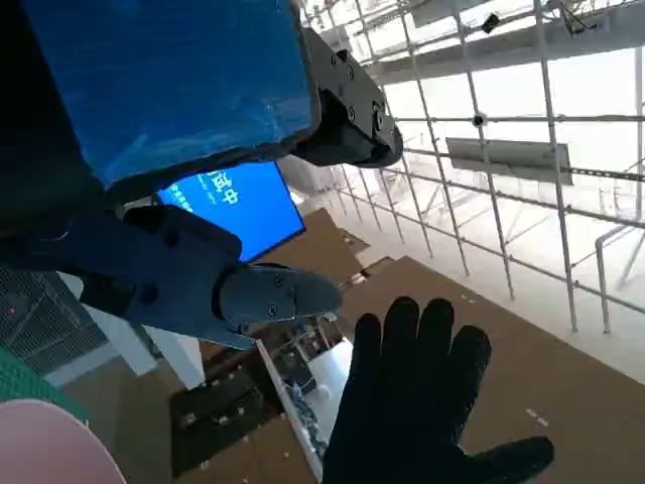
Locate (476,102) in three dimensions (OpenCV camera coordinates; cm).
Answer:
(112.3, -103.1, 284.8)

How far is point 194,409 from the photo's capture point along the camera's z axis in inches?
111.34

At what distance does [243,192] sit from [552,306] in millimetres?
2704

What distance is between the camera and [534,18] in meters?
2.146

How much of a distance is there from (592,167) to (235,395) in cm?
280.7

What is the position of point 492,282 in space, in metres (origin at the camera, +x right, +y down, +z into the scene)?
(1.486, 0.332, 3.421)

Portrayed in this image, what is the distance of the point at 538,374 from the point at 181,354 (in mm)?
2000

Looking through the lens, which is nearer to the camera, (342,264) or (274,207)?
(274,207)

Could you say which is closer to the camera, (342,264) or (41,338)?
(41,338)

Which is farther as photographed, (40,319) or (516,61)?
(516,61)

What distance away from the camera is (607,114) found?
7.052ft

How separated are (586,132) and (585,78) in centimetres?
32.0

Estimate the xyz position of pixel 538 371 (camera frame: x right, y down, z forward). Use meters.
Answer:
(1.224, 0.715, 2.205)

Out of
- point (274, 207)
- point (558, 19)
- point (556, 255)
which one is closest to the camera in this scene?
point (274, 207)

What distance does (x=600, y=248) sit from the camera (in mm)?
2540

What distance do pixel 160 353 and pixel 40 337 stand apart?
43.6cm

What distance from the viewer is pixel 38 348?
1.179 metres

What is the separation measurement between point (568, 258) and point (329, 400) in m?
1.956

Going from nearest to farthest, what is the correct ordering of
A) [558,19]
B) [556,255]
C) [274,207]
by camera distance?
1. [274,207]
2. [558,19]
3. [556,255]

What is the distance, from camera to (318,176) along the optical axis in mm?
5380

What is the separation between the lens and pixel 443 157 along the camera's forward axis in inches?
138.15

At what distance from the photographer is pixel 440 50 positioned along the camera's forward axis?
2883 mm

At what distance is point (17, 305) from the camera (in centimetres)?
116.9
